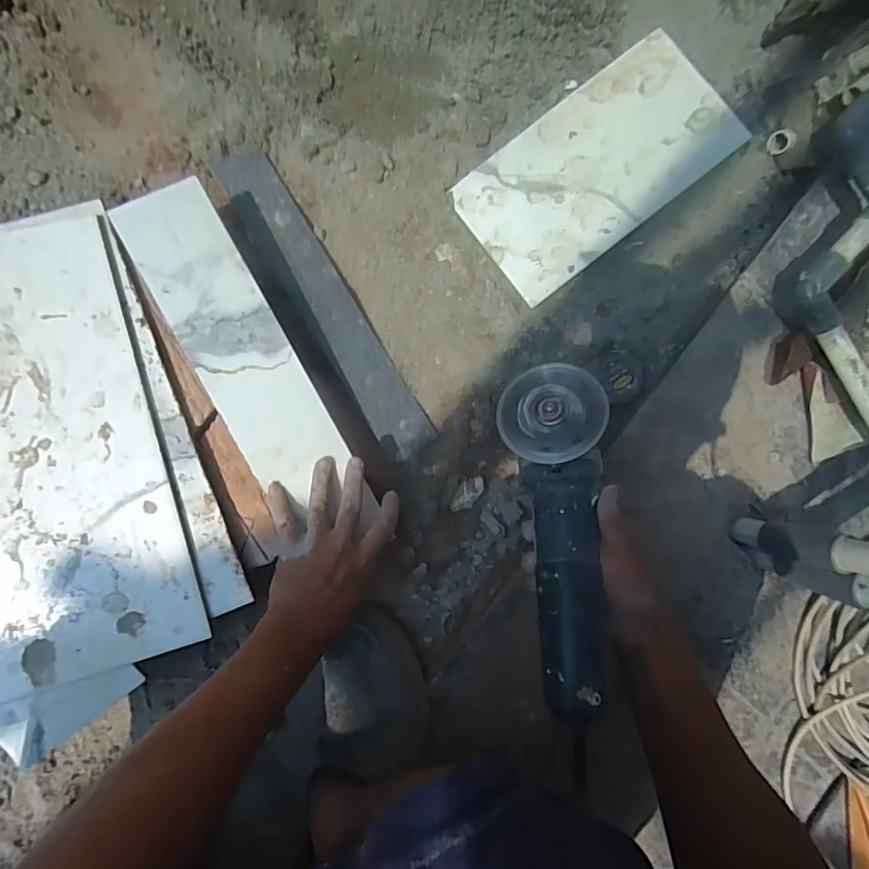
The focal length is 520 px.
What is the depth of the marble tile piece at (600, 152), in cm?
57.9
